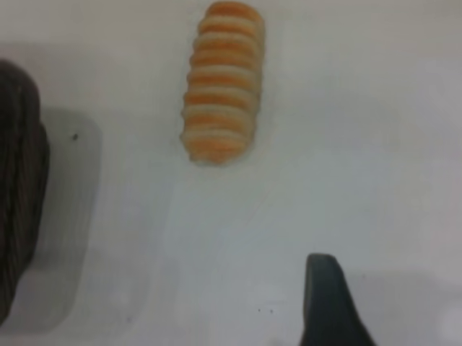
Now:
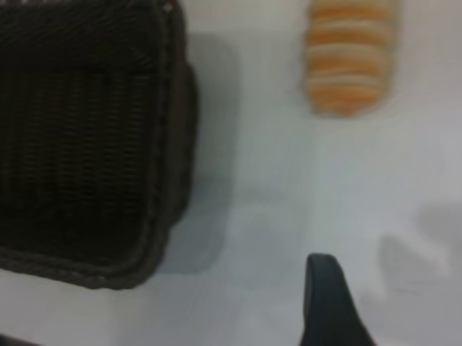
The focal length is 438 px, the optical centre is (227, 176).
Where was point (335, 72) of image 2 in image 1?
[208, 127]
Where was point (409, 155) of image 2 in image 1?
[269, 197]
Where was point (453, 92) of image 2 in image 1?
[300, 148]
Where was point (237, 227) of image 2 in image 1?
[122, 264]
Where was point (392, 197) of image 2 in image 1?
[256, 232]
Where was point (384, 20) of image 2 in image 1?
[246, 89]
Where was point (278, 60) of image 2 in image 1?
[162, 116]
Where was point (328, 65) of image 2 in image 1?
[202, 121]
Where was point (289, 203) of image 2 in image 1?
[171, 240]
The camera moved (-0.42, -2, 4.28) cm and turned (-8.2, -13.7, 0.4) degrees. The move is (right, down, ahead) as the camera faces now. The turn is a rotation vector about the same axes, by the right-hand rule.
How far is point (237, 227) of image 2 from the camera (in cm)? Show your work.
Same point in image 1: (122, 264)
Lens distortion: small
With the camera's turn undone = (122, 264) rotated by (8.2, 13.7, -0.4) degrees = (230, 199)
Disparity in y = 199 - 227 = -28 px
Pixels from centre = 199 - 176 = 23 px
Depth = (focal length · move down - pixels from centre · move ahead) / disparity = (438 · (-2) - 23 · 4.28) / (-28) = (-876 - 98.44) / (-28) = -974.44 / (-28) = 34.8 cm
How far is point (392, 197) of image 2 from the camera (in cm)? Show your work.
Same point in image 1: (256, 232)
Lens distortion: small
With the camera's turn undone = (256, 232) rotated by (8.2, 13.7, -0.4) degrees = (365, 169)
Disparity in y = 169 - 197 = -28 px
Pixels from centre = 169 - 176 = -7 px
Depth = (focal length · move down - pixels from centre · move ahead) / disparity = (438 · (-2) - (-7) · 4.28) / (-28) = (-876 - (-29.96)) / (-28) = -846.04 / (-28) = 30.2 cm
